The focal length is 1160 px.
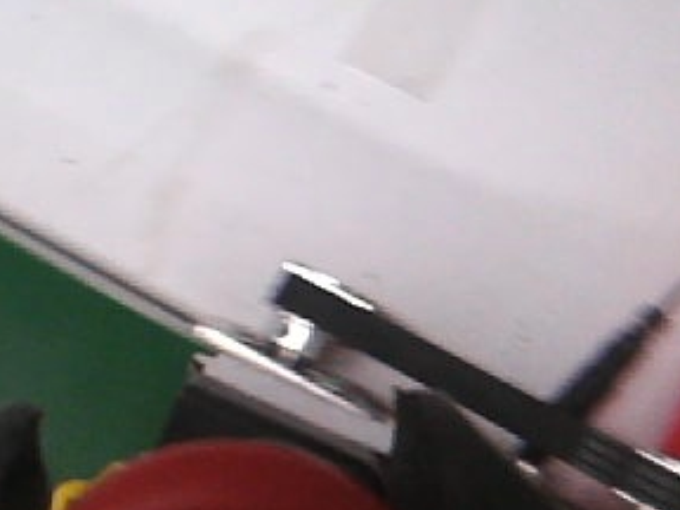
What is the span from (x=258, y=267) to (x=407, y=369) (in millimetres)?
73

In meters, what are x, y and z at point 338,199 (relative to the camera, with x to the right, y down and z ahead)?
(0.000, -0.016, 0.337)

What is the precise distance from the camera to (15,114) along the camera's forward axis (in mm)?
331

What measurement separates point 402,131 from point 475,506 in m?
0.253

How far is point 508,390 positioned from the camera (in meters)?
0.276

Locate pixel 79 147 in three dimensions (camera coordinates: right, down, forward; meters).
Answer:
(-0.076, -0.031, 0.332)

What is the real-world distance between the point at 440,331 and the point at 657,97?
0.301ft

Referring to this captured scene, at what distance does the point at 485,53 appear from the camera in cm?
34.2

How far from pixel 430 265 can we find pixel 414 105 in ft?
0.153

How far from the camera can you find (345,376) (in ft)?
0.971

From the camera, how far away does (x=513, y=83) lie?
34.2 cm

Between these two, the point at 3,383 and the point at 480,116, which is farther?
the point at 480,116

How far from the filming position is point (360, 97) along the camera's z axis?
339mm

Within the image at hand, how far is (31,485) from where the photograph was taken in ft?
0.322

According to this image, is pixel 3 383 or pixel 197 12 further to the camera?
pixel 197 12

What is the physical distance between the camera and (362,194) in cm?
33.7

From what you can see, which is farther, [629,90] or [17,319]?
[629,90]

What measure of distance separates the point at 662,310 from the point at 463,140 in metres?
0.071

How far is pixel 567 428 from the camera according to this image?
0.272 m

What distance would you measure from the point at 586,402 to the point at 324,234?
8.4 cm

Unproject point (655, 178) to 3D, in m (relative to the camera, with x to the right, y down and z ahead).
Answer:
(0.089, -0.022, 0.343)
